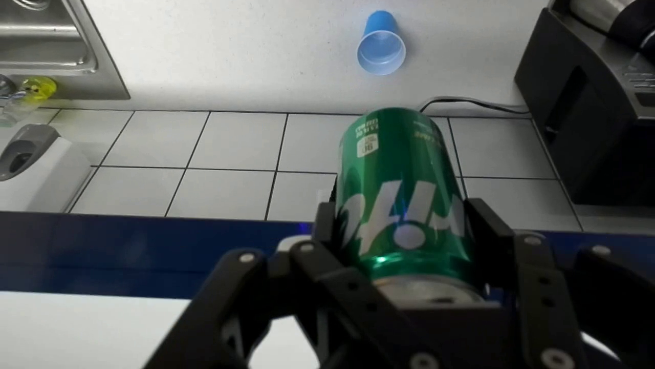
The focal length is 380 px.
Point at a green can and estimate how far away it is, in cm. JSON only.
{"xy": [406, 241], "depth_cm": 12.5}
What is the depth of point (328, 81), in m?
0.87
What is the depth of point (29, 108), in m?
0.93
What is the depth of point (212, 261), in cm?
29.9
